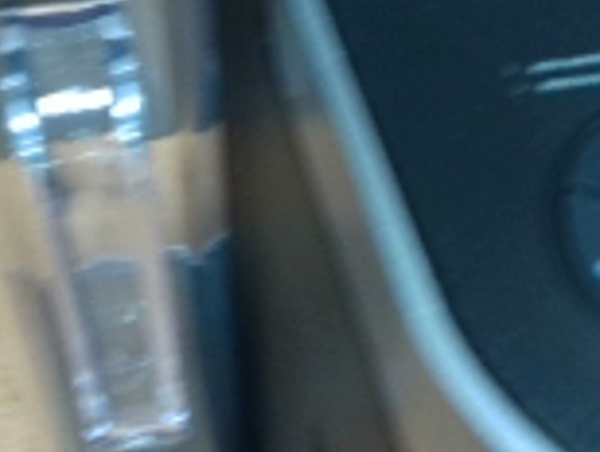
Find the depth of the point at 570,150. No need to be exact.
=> roughly 0.20 metres
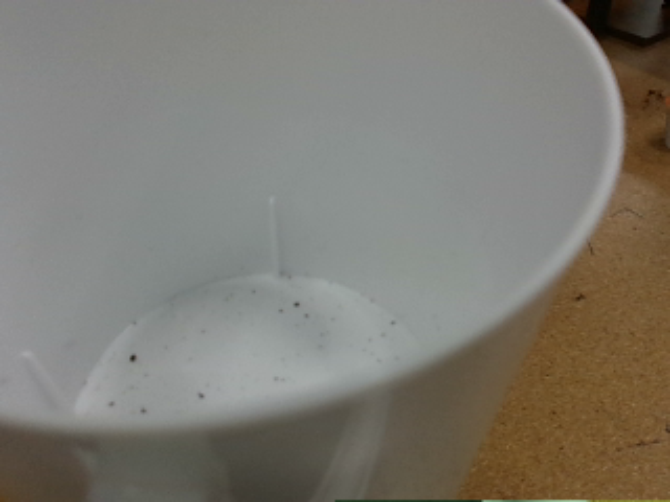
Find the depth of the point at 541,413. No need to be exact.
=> roughly 0.41 metres
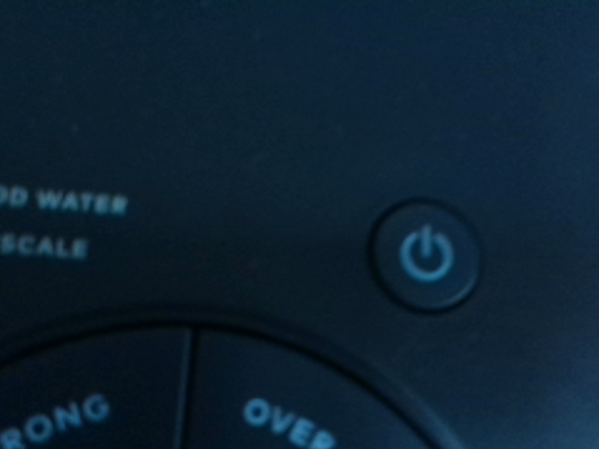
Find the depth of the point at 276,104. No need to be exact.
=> roughly 0.08 metres
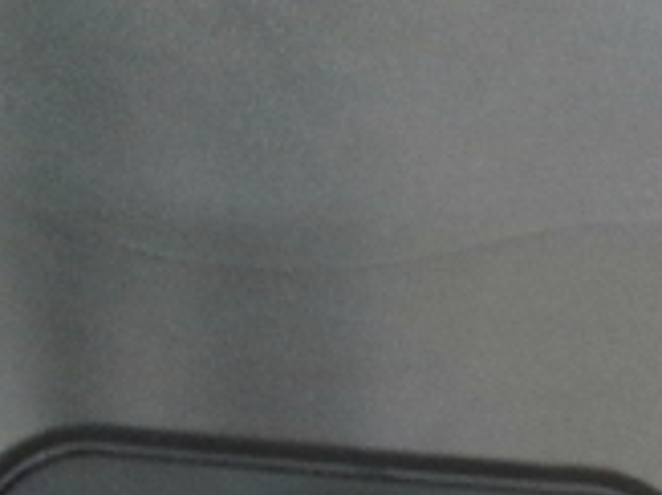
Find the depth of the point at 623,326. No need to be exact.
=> roughly 0.40 metres
